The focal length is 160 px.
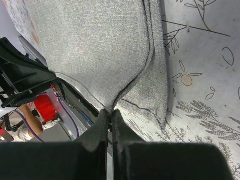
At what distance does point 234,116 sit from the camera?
107 mm

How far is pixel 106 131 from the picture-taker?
3.52 inches

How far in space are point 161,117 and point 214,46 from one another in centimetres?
8.5

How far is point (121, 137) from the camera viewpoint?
0.080 metres

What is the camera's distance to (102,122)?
104 millimetres

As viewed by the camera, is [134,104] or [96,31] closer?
[96,31]

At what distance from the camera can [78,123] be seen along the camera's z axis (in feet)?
1.783

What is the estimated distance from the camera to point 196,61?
10.8 cm

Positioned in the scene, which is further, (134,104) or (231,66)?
(134,104)

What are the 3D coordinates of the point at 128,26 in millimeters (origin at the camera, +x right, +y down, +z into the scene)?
(7, -52, 133)

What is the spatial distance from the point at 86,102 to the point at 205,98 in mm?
297

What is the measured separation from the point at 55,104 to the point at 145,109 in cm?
73.8

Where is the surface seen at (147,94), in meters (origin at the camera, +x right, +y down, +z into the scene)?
(0.027, 0.004, 0.165)

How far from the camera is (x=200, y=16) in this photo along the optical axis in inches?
3.65

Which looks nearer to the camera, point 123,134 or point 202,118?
point 123,134

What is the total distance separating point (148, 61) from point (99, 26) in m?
0.068

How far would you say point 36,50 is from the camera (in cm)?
52.8
